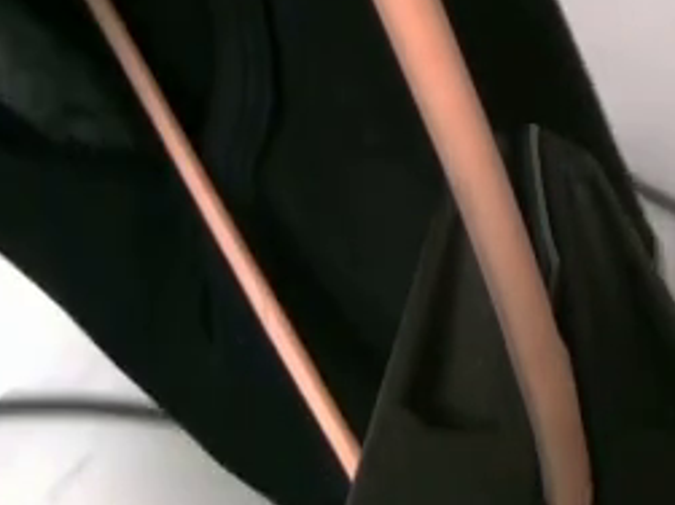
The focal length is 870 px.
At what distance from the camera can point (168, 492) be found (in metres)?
1.163

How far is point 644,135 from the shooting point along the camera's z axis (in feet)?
3.910

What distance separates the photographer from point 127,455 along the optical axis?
3.918ft

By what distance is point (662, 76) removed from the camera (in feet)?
4.001

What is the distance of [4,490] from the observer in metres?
1.218

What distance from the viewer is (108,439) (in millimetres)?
1208

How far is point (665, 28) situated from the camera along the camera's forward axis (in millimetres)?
1250

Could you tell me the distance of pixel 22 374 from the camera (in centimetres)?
127.4
